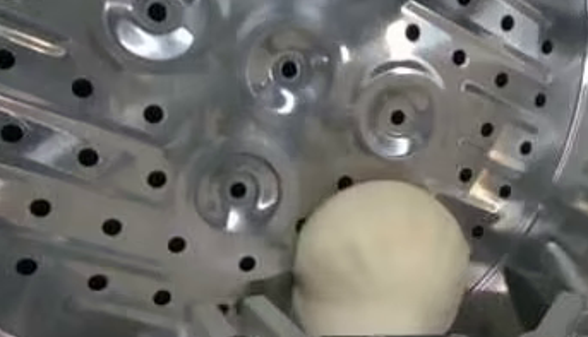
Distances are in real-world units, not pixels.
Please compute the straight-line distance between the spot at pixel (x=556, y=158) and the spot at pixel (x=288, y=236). About 5.1 inches.
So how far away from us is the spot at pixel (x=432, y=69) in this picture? About 9.1 inches.
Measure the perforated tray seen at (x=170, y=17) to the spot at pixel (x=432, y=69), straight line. About 4.1 inches.
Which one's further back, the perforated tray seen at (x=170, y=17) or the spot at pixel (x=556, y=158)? The spot at pixel (x=556, y=158).
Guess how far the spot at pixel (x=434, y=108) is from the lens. About 9.3 inches.
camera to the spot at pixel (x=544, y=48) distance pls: About 9.4 inches.
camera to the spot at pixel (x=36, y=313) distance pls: About 8.9 inches.
